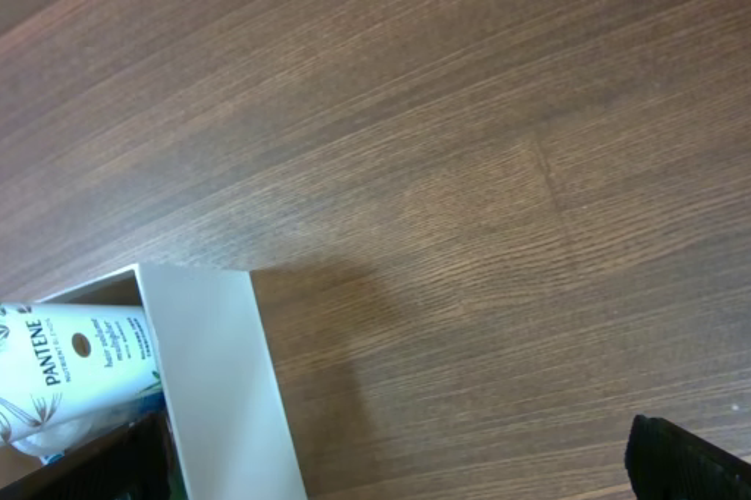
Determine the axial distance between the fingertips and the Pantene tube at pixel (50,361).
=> The Pantene tube at pixel (50,361) is 9.5 cm ahead.
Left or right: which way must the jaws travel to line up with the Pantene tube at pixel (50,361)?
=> Left.
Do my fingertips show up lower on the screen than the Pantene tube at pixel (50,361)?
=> Yes.
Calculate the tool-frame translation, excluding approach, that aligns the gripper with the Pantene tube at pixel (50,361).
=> The alignment correction needed for the Pantene tube at pixel (50,361) in the end effector's frame is 15.7 cm left and 5.3 cm down.
